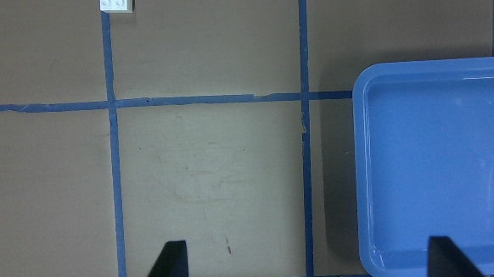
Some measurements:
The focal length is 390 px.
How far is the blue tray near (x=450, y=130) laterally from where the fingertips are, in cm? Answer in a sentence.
Relative to the jaws, the side-to-side position of the blue tray near (x=450, y=130) is 20.8 centimeters right.

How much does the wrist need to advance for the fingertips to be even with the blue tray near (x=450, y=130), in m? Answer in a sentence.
The gripper's remaining advance to be level with the blue tray near (x=450, y=130) is 0.340 meters.

